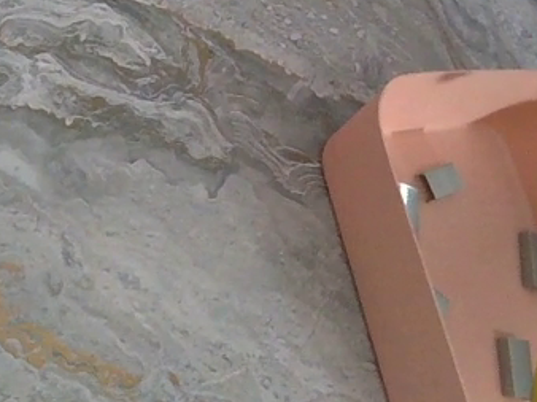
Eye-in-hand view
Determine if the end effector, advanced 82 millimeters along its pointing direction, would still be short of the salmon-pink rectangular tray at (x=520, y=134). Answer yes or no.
Yes
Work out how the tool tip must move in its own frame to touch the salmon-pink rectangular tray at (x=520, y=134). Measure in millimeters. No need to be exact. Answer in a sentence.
It's 138 millimeters right, 52 millimeters down and 200 millimeters forward.
